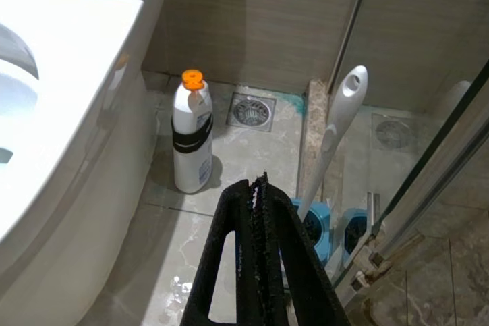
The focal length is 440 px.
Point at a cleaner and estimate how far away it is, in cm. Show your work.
Location: (191, 133)
Edges: (172, 131), (212, 131)
Size in pixels = 212 - 172 = 40 px
Real size: about 6.8 cm
Distance = focal length * real size / size in pixels = 440 * 6.8 / 40 = 74.8 cm
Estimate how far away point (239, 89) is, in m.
0.994
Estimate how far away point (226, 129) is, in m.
0.939
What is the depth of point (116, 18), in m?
0.502
